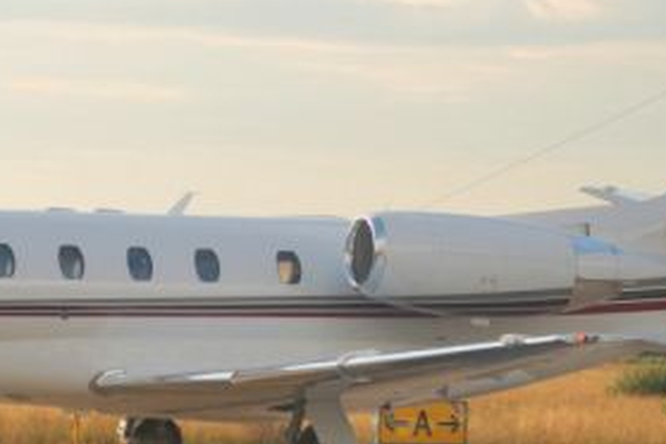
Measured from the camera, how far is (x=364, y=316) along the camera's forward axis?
29.1 metres

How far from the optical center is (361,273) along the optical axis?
2912 cm

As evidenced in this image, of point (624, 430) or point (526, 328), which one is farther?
point (624, 430)

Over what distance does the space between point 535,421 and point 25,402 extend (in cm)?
1195

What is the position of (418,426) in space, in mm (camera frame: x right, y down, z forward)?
(1172, 2790, 30407)

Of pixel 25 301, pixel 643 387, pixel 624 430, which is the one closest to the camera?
pixel 25 301

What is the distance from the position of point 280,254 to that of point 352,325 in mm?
1337

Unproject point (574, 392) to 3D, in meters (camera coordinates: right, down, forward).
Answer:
(6.20, 4.40, 57.68)

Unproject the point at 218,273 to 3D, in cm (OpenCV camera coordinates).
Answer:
(-146, 66, 2828)

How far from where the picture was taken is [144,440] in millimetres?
29528

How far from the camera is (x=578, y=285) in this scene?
2960 centimetres

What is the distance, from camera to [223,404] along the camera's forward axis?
91.2 feet

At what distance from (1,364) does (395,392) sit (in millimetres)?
5016

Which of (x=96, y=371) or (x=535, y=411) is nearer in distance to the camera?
(x=96, y=371)

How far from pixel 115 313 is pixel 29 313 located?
1.18 meters

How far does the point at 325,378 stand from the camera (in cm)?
2644

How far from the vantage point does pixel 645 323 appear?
99.0ft

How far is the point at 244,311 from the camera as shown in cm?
2840

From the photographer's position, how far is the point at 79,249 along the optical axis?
1078 inches

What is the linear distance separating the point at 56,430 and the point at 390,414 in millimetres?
5570

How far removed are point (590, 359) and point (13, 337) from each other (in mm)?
8097

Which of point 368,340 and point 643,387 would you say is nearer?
point 368,340

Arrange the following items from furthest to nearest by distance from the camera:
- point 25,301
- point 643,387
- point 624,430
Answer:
point 643,387 > point 624,430 > point 25,301
